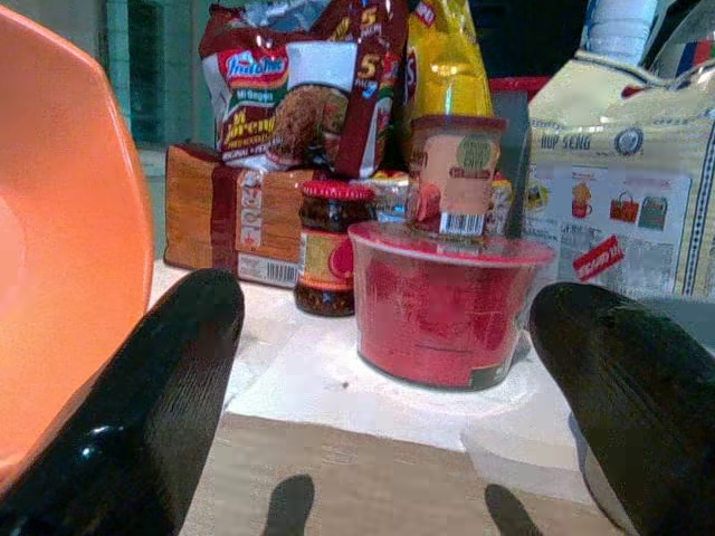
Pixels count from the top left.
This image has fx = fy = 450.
Give me the range from the camera to the surface at (323, 505). ~163 mm
Give me the range from the camera to the surface at (578, 131). ~302 mm
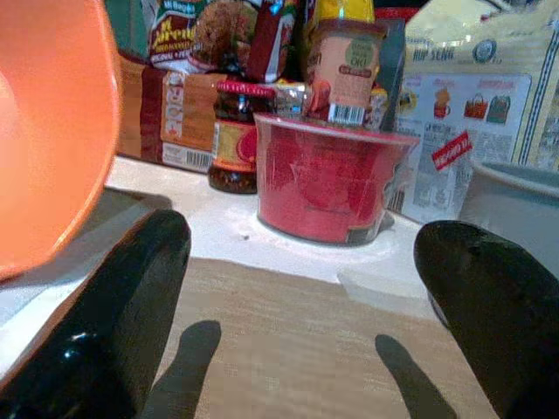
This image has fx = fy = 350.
Give me the range from the camera to the surface at (472, 18). ~313 mm
Give me the range from the camera to the surface at (459, 247). ~82 mm
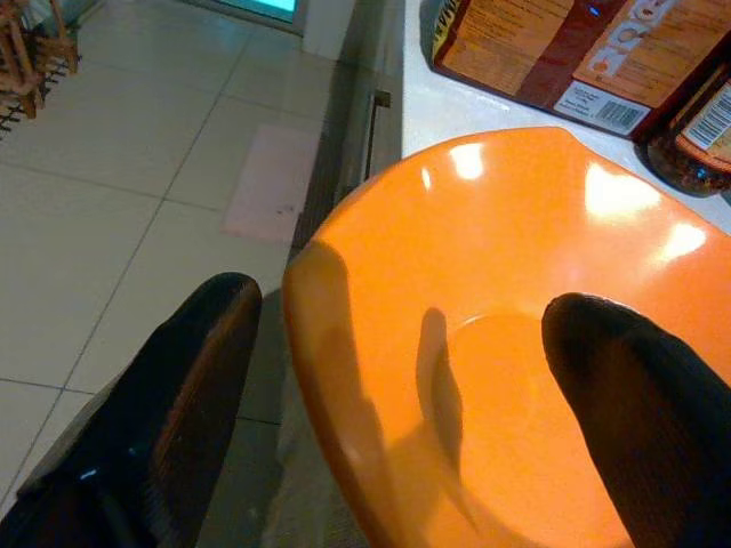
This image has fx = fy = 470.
Give me the range from the camera to the surface at (423, 19). ~404 mm
Give me the range from the camera to the surface at (643, 287). ~199 mm
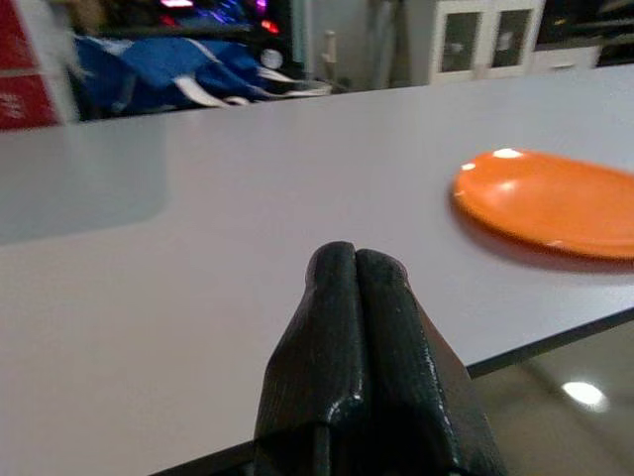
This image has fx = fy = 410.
Give me the range from the camera to the surface at (607, 293). ~286 mm
Give me the range from the camera to the surface at (103, 60). ~814 mm
